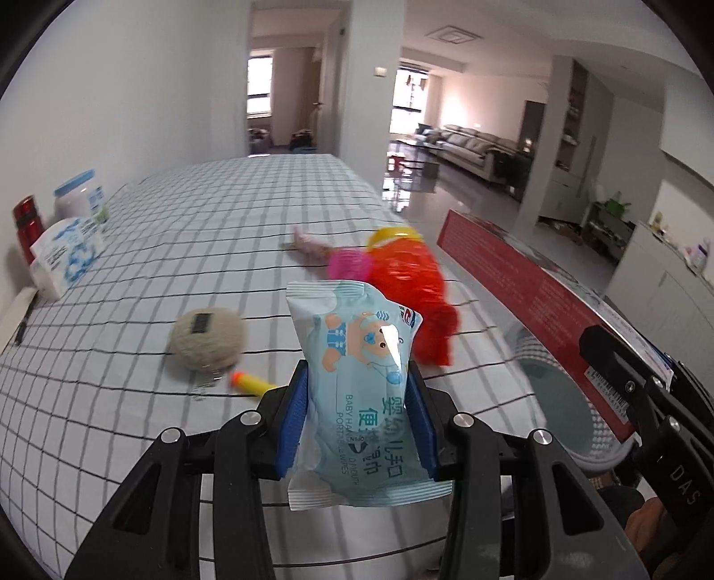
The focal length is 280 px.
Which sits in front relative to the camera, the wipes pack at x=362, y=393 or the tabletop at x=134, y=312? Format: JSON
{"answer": "wipes pack"}
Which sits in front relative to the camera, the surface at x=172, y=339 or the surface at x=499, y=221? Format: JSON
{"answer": "surface at x=172, y=339"}
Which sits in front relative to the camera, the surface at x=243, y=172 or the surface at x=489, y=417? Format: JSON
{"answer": "surface at x=489, y=417"}
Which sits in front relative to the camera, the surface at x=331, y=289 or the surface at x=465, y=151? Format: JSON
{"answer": "surface at x=331, y=289"}
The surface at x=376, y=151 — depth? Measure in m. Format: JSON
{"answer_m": 2.088}
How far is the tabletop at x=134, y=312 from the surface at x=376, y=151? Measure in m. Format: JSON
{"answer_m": 2.262}
